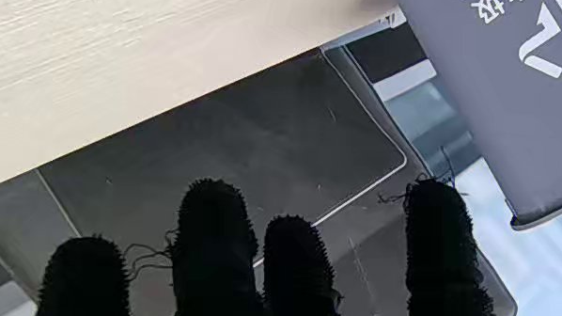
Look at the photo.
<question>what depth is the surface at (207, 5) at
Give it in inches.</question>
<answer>12.7 inches</answer>
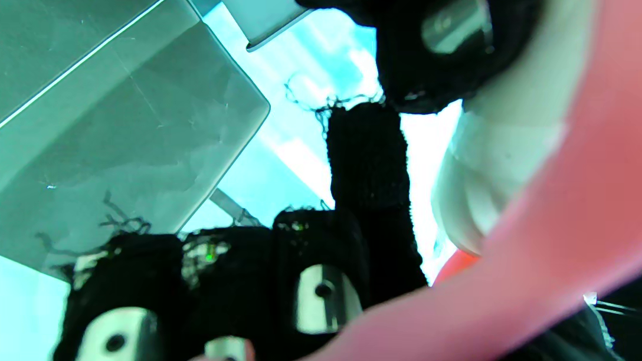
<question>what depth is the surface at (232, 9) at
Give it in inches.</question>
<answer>13.5 inches</answer>
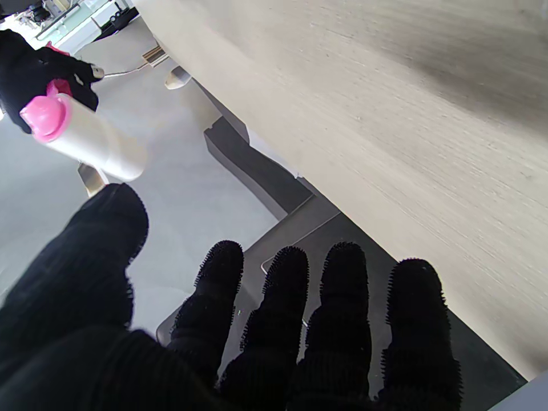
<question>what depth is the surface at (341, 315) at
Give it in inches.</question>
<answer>4.1 inches</answer>
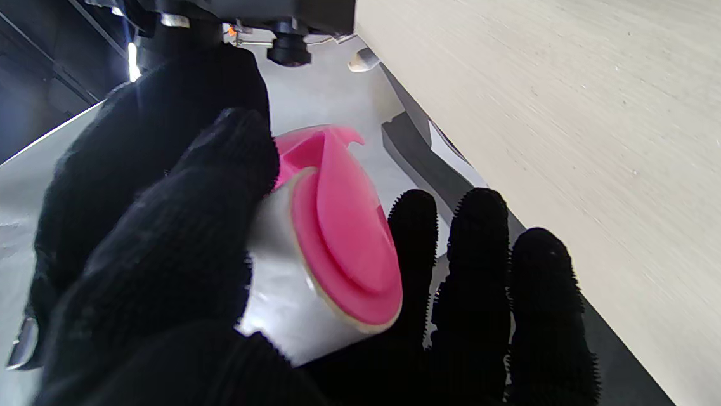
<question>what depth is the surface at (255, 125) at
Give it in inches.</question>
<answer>3.3 inches</answer>
